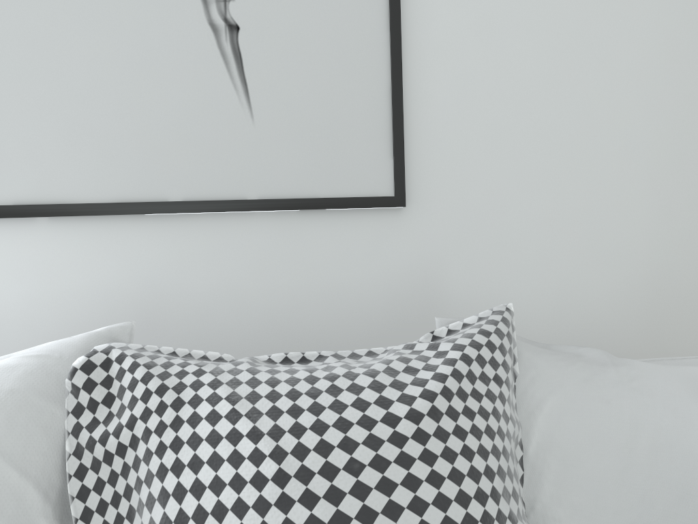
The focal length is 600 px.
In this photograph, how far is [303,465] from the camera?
563mm

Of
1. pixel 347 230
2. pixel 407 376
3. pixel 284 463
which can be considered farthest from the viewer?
pixel 347 230

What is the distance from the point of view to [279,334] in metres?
1.06

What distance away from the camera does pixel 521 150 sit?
1.16 m

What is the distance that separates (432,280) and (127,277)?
1.76ft

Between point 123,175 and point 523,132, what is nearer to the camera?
point 123,175

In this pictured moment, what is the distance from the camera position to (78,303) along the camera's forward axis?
3.20 ft

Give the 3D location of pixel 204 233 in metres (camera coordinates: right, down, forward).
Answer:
(-0.24, -0.05, 1.02)

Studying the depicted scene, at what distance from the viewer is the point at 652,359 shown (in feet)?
3.32

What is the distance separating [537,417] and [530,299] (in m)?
0.50

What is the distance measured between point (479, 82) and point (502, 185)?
0.20m

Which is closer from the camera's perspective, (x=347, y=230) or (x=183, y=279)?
(x=183, y=279)

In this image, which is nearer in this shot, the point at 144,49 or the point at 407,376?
the point at 407,376

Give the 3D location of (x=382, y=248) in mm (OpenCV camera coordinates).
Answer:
(61, -24, 1101)

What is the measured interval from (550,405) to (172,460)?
430mm

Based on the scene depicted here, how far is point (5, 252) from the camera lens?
95 cm

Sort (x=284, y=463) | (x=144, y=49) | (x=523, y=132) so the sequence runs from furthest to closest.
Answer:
(x=523, y=132) → (x=144, y=49) → (x=284, y=463)

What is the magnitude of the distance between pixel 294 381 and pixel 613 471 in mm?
371

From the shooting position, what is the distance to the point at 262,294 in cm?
105

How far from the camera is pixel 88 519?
1.96 feet

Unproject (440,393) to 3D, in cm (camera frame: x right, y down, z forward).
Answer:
(10, 14, 64)

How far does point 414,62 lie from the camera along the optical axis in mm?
1095

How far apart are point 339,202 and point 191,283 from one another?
29cm
